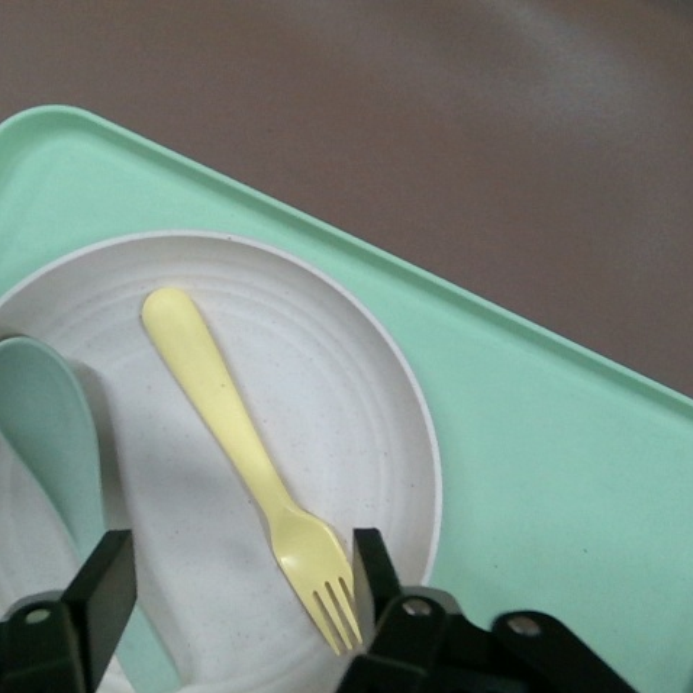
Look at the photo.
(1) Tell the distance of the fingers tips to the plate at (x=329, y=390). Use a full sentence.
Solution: The plate is located 3.6 in from the end effector's fingertips.
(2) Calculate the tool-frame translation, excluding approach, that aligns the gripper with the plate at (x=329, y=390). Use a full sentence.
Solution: To line the gripper up with the plate at (x=329, y=390) in its own frame, it should move 1.3 in to the right and 1.3 in up.
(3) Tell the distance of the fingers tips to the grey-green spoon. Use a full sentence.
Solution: The grey-green spoon is located 4.1 in from the end effector's fingertips.
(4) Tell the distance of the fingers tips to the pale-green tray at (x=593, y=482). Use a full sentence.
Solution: The pale-green tray is located 6.6 in from the end effector's fingertips.
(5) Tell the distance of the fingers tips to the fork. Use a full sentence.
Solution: The fork is located 2.8 in from the end effector's fingertips.
